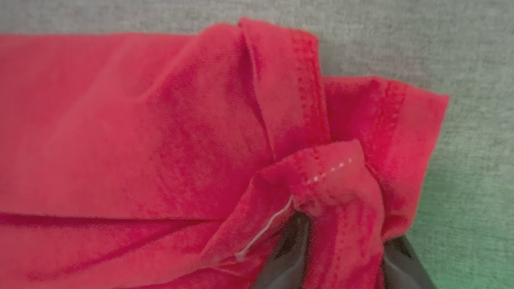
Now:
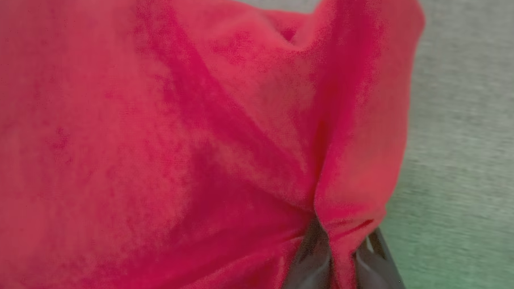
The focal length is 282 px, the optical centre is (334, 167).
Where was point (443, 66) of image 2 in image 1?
[378, 47]
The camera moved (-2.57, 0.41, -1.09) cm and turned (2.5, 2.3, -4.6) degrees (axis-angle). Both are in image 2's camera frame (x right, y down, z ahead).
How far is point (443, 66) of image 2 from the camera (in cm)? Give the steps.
In image 1: (378, 47)
Lens distortion: small
With the camera's turn undone = (378, 47) rotated by (-2.5, -2.3, 4.6) degrees = (375, 65)
Shift in x = 375 - 443 = -68 px
Pixels from centre = 375 - 334 = 41 px
Depth = (focal length * move right - pixels from centre * move ahead) / shift = (282 * (-2.57) - 41 * (-1.09)) / (-68) = (-724.74 - (-44.69)) / (-68) = -680.05 / (-68) = 10.0 cm
